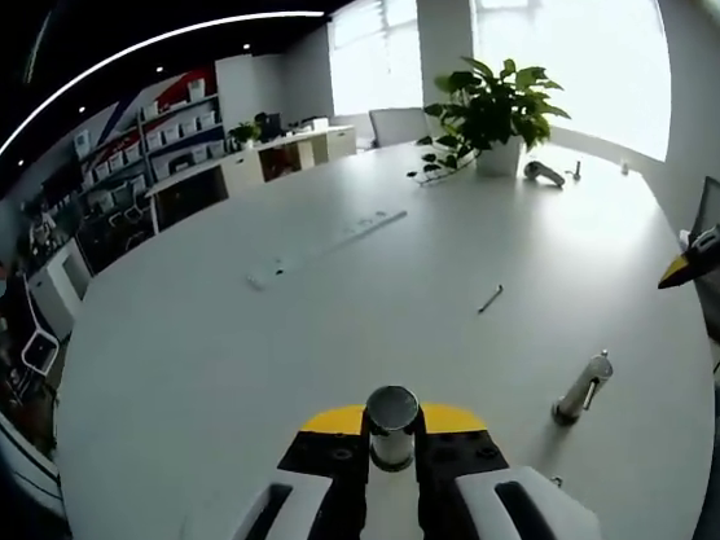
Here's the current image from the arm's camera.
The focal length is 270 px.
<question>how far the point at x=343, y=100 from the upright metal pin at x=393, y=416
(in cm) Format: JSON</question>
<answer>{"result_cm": 430.2}</answer>
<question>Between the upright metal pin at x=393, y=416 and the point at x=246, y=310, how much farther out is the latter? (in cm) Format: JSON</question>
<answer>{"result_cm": 22.9}</answer>
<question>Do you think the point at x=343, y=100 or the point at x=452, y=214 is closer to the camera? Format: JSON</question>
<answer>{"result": "point at x=452, y=214"}</answer>
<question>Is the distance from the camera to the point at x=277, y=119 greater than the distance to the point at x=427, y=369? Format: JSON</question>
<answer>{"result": true}</answer>
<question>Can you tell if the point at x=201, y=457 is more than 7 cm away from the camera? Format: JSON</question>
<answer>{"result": true}</answer>
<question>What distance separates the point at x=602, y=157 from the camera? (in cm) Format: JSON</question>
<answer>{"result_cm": 138.0}</answer>
